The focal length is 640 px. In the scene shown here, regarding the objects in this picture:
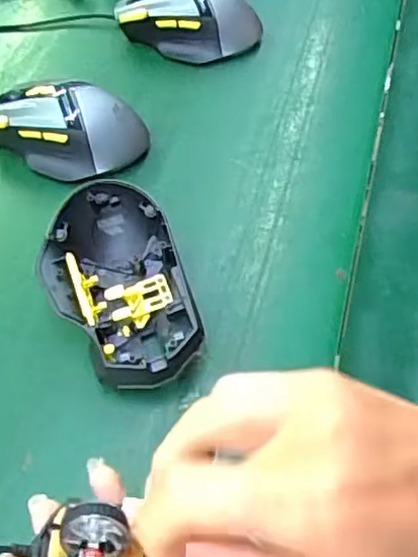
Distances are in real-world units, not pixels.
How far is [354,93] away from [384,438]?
333 mm

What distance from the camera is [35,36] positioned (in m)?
0.513

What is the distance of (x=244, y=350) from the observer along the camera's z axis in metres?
0.366

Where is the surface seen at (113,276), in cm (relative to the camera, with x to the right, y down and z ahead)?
(-5.6, -0.1, 37.3)

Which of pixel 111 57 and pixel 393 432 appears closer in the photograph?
pixel 393 432

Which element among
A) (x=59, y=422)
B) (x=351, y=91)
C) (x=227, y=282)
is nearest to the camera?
(x=59, y=422)

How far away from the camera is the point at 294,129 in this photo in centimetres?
45.7

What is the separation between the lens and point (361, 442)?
0.707 ft

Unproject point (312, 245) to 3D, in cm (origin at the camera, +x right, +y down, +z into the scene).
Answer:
(6.5, -2.1, 40.3)

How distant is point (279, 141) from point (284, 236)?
8.4 centimetres

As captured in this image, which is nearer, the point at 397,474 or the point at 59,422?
the point at 397,474

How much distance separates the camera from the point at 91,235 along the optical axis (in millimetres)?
386

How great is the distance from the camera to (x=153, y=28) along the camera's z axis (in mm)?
489

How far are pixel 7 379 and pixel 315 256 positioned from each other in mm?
195

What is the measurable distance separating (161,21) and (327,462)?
15.13 inches

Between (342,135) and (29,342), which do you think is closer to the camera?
(29,342)

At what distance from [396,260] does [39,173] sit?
9.47 inches

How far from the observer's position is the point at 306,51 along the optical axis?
1.657ft

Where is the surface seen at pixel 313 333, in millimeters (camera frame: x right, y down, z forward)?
(59, 31, 370)

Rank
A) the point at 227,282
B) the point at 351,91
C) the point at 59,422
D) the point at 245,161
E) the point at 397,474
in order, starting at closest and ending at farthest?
the point at 397,474 < the point at 59,422 < the point at 227,282 < the point at 245,161 < the point at 351,91

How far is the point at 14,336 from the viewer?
0.371m

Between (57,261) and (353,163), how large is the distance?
0.726ft

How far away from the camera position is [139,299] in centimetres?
36.6
